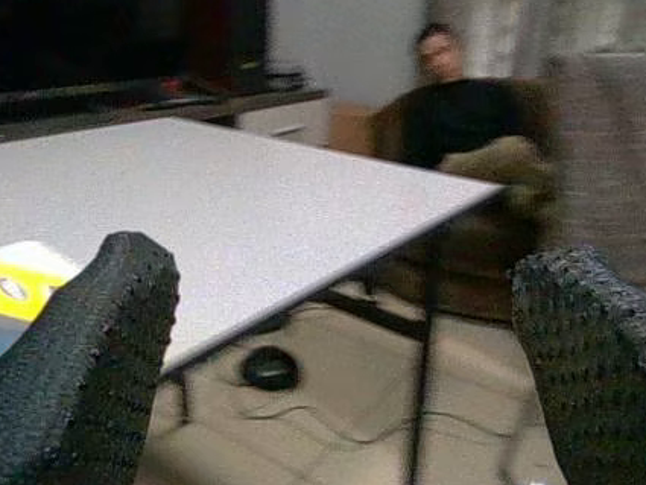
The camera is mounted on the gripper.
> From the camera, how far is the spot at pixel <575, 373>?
85 mm
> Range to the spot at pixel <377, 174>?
891 mm
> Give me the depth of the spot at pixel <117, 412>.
74 mm
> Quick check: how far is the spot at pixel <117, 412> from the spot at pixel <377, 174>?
832 mm
